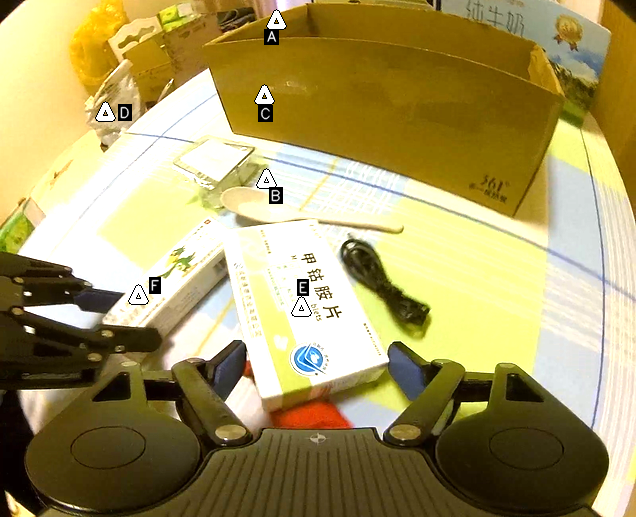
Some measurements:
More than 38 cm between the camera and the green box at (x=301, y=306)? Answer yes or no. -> No.
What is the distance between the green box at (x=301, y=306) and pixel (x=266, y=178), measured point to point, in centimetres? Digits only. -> 17.7
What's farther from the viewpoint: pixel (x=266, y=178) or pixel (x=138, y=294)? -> pixel (x=266, y=178)
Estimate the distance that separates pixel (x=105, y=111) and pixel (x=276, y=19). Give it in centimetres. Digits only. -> 98.4
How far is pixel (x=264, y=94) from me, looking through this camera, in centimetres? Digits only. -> 25.5
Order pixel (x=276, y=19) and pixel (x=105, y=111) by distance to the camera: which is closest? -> pixel (x=276, y=19)
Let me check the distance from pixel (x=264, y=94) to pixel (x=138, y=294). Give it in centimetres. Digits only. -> 21.9
